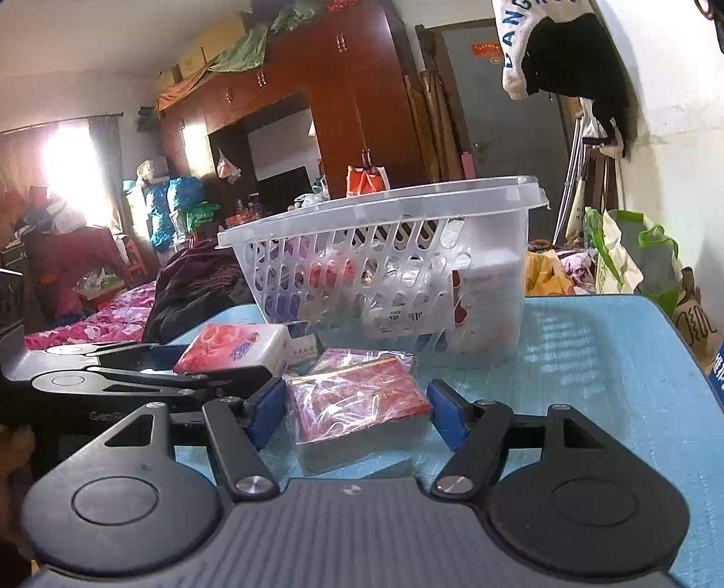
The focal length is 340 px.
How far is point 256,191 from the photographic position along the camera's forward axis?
326.5 cm

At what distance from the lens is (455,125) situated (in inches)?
93.40

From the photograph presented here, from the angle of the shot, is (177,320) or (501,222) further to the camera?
(177,320)

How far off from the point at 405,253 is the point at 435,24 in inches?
118.24

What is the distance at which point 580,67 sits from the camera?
77.6 centimetres

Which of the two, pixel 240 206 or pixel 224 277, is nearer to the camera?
pixel 224 277

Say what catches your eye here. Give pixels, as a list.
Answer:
- red cellophane-wrapped box (356, 405)

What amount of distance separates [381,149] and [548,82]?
1.541 meters

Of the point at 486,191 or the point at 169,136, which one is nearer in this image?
the point at 486,191

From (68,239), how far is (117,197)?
971 mm

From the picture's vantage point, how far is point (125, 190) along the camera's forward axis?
2.950m

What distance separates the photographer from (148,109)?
3008mm

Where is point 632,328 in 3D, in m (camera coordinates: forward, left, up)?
(0.224, -0.231, -0.027)

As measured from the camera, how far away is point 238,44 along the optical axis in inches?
90.11

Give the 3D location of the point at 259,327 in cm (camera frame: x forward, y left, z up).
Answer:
(22.4, 6.9, -2.3)

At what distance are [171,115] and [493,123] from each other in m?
3.141

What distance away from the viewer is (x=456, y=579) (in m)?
0.035

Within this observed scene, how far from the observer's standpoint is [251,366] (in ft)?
0.603
